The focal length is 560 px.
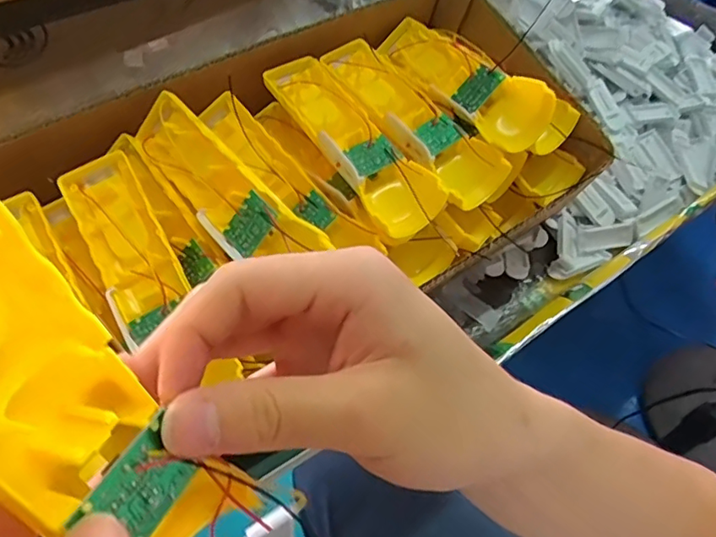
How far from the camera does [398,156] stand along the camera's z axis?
1.169 ft

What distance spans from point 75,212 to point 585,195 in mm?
411

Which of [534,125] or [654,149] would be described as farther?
[654,149]

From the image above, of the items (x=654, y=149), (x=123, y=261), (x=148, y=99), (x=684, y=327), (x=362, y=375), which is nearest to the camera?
(x=362, y=375)

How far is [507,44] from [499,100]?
0.066 m

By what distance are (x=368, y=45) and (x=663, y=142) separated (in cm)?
31.1

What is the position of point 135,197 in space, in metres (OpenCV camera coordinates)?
(-0.135, -0.043, 0.337)

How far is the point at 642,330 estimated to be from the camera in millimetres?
1377

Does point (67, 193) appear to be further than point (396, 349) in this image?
Yes

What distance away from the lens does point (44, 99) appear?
0.465m

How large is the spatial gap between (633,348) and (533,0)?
1.137m

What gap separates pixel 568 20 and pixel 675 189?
0.621ft

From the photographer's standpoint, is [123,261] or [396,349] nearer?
[396,349]

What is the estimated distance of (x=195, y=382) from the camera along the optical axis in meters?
0.162

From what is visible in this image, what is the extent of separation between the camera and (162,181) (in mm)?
361

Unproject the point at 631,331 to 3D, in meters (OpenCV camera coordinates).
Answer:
(0.681, 0.156, 1.388)

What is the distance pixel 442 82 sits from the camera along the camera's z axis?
42.5cm

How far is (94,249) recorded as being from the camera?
1.063 ft

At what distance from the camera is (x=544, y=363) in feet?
5.075

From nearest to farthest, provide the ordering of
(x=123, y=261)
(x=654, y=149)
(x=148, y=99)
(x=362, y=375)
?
1. (x=362, y=375)
2. (x=123, y=261)
3. (x=148, y=99)
4. (x=654, y=149)

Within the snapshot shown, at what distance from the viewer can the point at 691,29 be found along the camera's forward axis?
0.639 metres

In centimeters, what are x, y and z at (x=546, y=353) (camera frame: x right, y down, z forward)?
(51.7, 23.2, 153.0)

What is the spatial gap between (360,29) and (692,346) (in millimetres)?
1251
